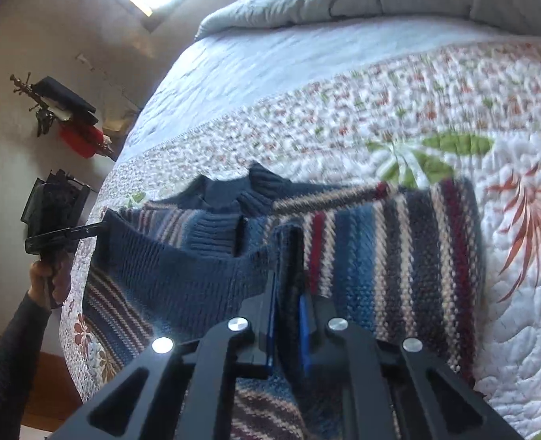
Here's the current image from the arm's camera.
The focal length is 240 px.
In this photo, does pixel (x=354, y=61) lie less than 160 mm from the point the shot was taken from?
no
Camera distance of pixel (x=368, y=194)? Measure in mm.
As far as I can tell, pixel (x=368, y=194) is 178 mm from the camera.
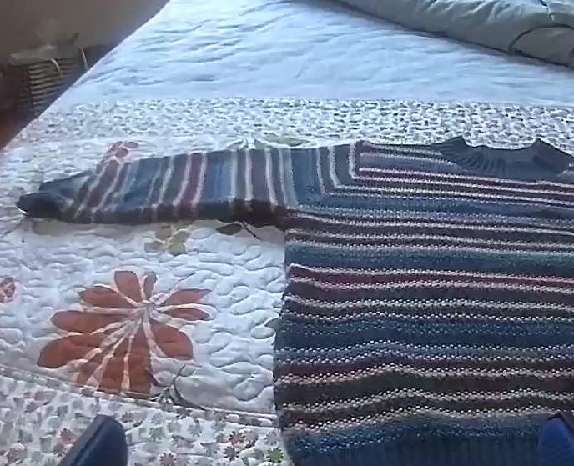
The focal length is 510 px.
In this photo, does pixel (x=546, y=162) lie less than 500 mm from the point the shot was taken from?
no
Camera distance of pixel (x=240, y=293)? Measure in mm.
As far as I can tell, pixel (x=240, y=293) is 512 mm from the camera.
